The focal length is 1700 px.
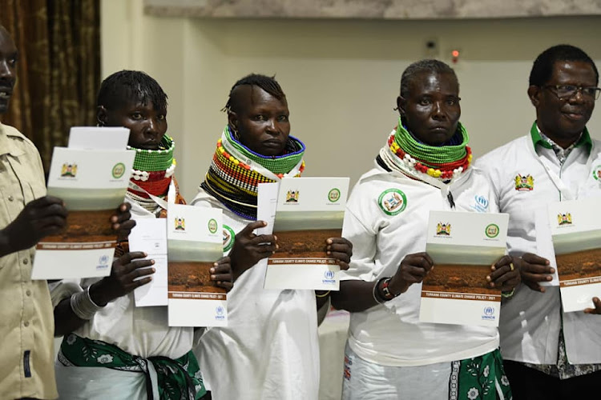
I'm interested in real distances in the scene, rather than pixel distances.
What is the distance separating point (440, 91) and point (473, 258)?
0.77 m

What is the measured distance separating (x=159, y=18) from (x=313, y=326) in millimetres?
6120

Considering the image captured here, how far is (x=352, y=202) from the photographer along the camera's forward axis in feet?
20.6

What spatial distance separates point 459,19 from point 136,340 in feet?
22.0

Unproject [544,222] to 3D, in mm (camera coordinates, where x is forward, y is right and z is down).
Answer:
(6035, 867, 78)

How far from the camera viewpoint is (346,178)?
5.53 metres

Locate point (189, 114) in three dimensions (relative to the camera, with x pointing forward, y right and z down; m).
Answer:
(11.70, -0.76, -0.59)

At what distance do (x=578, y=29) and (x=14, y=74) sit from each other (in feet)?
22.1

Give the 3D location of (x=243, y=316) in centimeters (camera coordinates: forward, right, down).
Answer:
(571, -19, 39)

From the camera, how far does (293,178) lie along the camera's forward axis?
5.44 metres

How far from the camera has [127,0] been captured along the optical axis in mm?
11500

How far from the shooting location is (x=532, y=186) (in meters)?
6.51

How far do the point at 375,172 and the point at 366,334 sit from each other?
603 mm

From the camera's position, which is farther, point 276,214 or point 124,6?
point 124,6

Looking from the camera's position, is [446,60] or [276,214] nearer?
[276,214]

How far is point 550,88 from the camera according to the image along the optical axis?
6.65m

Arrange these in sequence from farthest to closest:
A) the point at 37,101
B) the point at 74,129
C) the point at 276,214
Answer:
1. the point at 37,101
2. the point at 276,214
3. the point at 74,129

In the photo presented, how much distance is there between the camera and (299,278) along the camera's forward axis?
219 inches

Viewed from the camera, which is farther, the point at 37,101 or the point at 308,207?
the point at 37,101

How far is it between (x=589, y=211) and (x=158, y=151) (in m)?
1.64

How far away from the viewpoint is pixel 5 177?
4.59 m

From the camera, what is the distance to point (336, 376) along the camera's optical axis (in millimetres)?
9164

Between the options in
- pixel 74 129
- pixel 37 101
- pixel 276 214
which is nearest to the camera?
pixel 74 129
